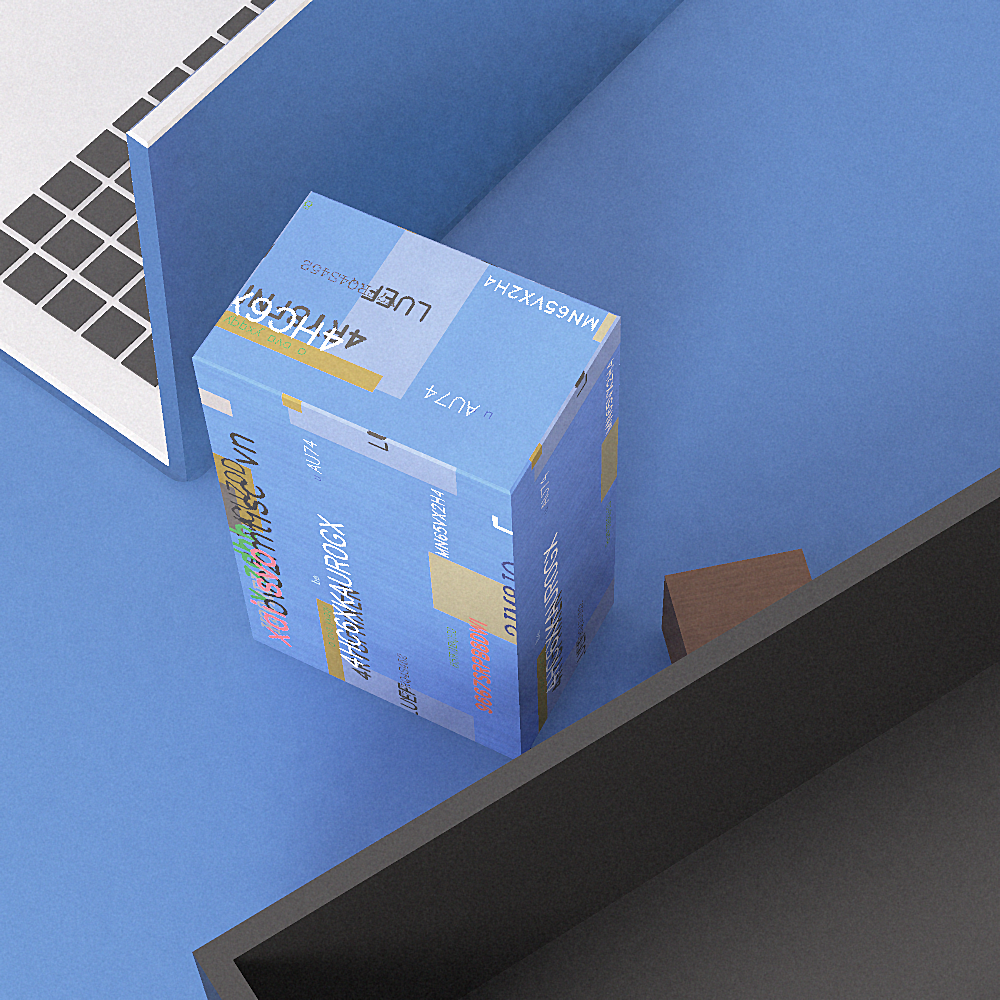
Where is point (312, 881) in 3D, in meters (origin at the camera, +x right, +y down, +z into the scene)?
(-0.048, 0.098, 0.662)

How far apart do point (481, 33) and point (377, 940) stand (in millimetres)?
307

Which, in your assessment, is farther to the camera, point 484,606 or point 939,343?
point 939,343

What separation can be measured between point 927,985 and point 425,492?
8.61 inches

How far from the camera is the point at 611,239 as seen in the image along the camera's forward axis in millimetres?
921

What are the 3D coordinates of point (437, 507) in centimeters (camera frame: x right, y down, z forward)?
(-1.7, 0.2, 70.2)

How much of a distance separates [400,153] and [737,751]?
0.764 ft

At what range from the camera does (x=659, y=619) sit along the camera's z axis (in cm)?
83.8

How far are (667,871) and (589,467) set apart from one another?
134 millimetres

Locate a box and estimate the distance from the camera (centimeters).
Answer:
(417, 469), 69.0 centimeters

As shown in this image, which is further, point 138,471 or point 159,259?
point 138,471

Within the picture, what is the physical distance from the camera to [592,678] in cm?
82.7

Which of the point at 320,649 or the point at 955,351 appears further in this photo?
the point at 955,351

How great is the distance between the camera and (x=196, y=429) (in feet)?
2.758

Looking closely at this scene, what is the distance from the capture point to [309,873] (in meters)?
0.793

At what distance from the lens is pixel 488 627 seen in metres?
0.745

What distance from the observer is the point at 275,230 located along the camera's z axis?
798mm

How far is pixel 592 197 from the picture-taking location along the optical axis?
0.932 m
